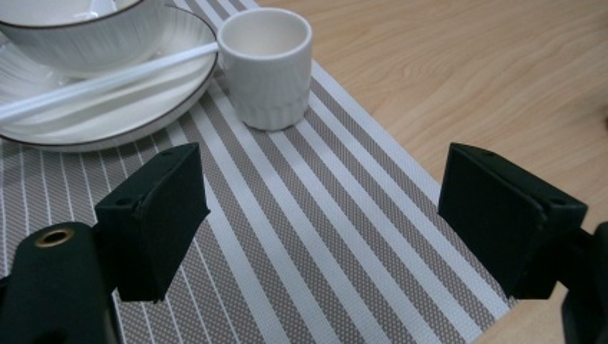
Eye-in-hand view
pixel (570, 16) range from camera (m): 0.357
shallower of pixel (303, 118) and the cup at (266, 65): cup at (266, 65)
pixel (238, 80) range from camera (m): 0.212
